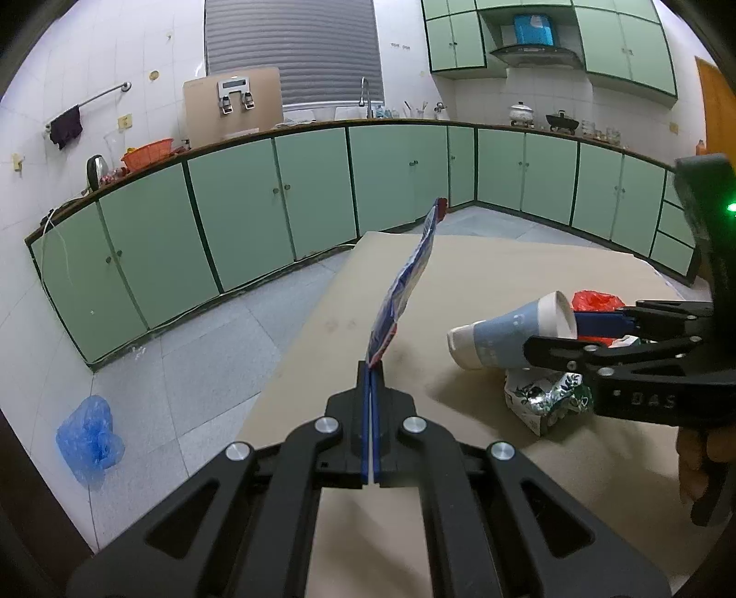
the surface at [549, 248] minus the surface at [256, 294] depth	-39.0 in
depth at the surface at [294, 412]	8.0 in
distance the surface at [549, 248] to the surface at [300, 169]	50.1 in
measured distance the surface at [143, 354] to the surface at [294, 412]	53.0 in
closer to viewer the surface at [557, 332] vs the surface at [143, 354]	the surface at [557, 332]
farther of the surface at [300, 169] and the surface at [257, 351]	the surface at [300, 169]
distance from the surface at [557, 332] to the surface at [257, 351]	41.5 in
